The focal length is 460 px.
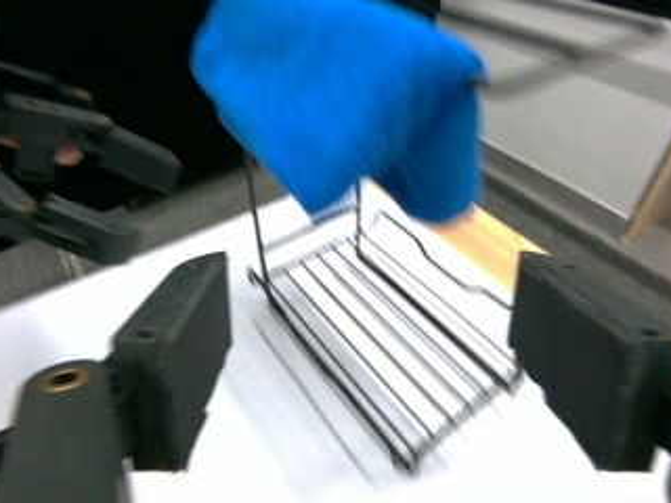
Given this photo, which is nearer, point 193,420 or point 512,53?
point 193,420

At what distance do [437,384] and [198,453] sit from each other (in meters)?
0.188

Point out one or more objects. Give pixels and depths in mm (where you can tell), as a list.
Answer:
- shelf (391,338): 397 mm
- towel (349,107)

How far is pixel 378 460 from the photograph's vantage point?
1.051ft

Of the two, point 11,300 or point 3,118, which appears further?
point 11,300

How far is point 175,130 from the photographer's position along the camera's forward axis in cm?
136.8

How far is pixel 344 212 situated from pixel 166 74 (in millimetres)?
980

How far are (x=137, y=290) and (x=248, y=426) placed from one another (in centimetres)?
18.5

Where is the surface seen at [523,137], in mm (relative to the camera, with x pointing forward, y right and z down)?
(1524, 626, -382)

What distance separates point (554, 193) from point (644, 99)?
15.25 inches

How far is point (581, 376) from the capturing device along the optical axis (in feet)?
0.252

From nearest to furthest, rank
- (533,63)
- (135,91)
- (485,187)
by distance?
1. (135,91)
2. (533,63)
3. (485,187)

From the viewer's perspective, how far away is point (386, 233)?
0.495 meters

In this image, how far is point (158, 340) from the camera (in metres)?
0.067

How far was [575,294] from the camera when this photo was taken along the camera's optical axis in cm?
8.0

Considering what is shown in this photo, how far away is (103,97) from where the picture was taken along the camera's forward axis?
3.889 ft

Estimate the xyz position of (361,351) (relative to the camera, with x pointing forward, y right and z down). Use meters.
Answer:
(0.388, 0.022, 0.085)

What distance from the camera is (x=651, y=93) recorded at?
1163 mm
